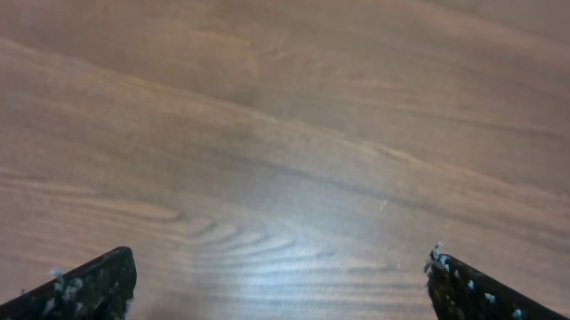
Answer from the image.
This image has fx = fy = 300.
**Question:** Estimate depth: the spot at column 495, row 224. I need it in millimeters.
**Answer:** ~412 mm

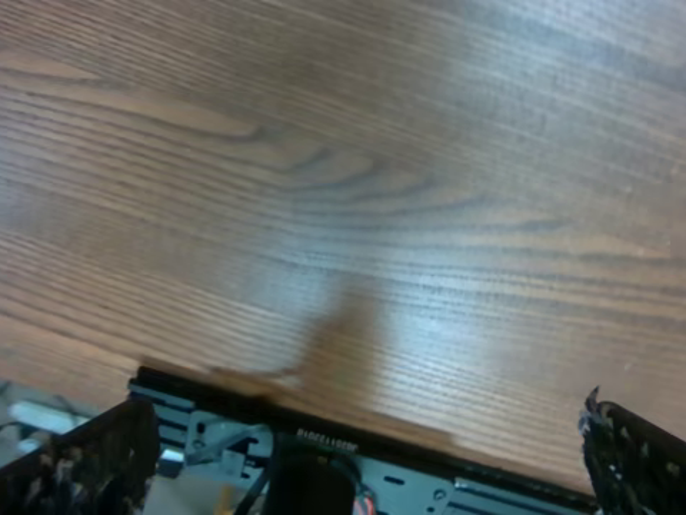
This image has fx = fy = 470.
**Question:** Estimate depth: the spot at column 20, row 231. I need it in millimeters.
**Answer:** ~324 mm

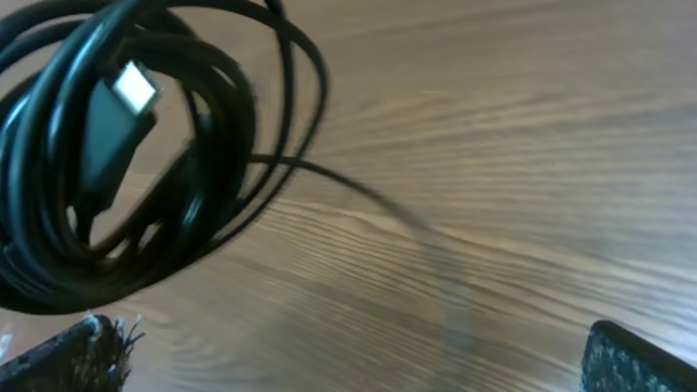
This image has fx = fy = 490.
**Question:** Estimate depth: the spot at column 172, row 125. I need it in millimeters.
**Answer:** ~775 mm

